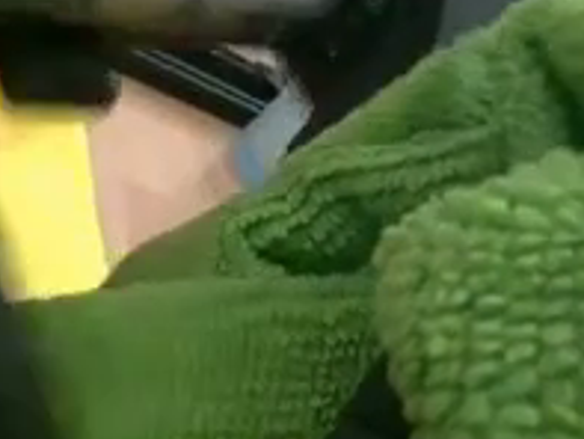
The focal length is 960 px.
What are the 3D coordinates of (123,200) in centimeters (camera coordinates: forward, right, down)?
(60.1, -10.0, -1.3)

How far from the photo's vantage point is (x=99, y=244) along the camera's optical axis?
54.2 centimetres

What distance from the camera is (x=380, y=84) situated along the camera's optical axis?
0.575 feet

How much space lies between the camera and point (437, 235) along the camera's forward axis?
0.250ft

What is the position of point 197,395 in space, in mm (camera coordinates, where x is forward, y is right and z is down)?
(99, -9, 17)

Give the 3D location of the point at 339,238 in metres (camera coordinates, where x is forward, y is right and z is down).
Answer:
(0.105, 0.005, 0.002)

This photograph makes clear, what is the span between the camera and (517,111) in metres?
0.096

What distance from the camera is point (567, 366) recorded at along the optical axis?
65mm

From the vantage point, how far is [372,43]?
18.2cm

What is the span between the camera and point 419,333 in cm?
7.3

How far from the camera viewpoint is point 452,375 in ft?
0.229

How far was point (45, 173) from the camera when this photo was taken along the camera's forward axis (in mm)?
526
